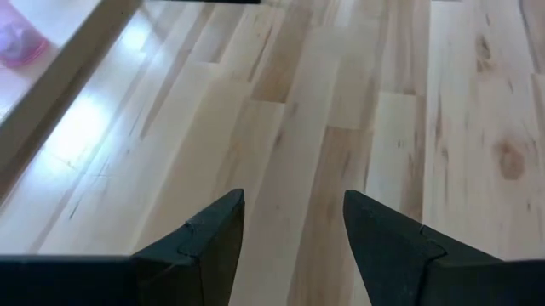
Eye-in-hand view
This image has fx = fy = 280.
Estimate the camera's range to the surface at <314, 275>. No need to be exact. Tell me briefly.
0.20 meters, roughly.

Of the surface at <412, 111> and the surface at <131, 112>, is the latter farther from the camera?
Yes

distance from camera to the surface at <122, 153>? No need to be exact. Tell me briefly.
Roughly 0.28 meters.

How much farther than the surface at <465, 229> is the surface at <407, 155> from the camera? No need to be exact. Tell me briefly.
About 0.03 meters further away.

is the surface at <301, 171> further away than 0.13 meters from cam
Yes

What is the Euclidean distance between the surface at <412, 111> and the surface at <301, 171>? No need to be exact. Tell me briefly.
~0.12 meters

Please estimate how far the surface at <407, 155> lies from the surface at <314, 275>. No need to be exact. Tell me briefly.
0.13 meters or so.

